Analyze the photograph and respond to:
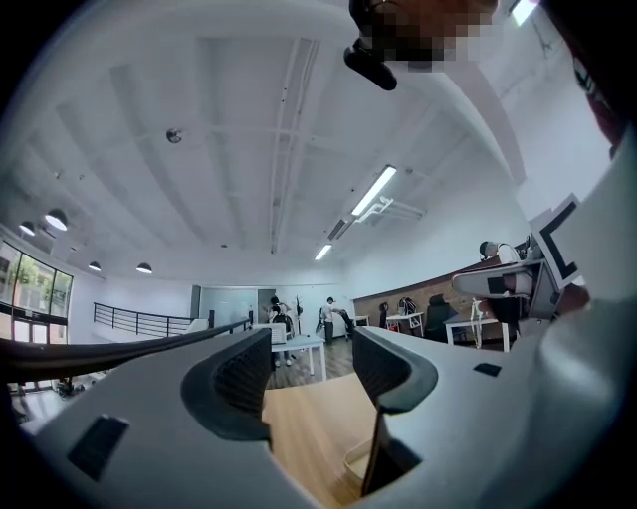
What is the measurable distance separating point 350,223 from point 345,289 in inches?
135.66

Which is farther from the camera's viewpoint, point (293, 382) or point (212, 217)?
point (212, 217)

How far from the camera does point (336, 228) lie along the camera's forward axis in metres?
3.144

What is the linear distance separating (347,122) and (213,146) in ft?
6.506

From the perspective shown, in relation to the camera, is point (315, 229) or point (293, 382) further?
point (315, 229)

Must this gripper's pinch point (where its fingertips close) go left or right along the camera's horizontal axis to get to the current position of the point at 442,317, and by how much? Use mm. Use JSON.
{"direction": "right", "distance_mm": 1872}

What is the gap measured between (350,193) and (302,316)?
412.3 cm

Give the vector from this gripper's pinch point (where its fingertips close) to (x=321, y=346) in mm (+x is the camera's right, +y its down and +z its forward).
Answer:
(87, 1180, 1716)

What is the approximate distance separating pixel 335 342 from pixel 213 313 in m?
4.081

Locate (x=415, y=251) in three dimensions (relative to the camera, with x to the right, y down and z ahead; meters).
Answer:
(2.216, -0.089, 2.932)

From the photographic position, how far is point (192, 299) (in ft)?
13.959

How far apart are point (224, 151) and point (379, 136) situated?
238.6 centimetres

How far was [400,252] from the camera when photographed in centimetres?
333.5

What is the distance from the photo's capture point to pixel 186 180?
214.4 centimetres

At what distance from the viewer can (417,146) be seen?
5.764ft

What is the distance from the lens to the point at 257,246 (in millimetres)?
5088

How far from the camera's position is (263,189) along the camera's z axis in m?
2.739

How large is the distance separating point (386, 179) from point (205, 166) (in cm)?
295.7

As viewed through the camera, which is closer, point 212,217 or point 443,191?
point 443,191

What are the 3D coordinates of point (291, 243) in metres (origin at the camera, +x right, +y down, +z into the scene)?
(-0.784, -0.396, 4.873)

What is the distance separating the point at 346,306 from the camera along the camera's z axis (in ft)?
17.848

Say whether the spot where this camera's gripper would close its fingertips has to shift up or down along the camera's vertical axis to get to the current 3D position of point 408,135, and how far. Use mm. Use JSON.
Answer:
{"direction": "up", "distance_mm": 1713}

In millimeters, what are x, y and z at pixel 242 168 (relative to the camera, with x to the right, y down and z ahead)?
(-1245, -1493, 2213)

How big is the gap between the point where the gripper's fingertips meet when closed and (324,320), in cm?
472.0

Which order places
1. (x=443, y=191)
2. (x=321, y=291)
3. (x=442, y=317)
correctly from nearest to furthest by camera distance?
(x=442, y=317) < (x=443, y=191) < (x=321, y=291)

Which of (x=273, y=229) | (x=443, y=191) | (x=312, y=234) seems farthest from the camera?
(x=312, y=234)

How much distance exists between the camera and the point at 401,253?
3.305 m
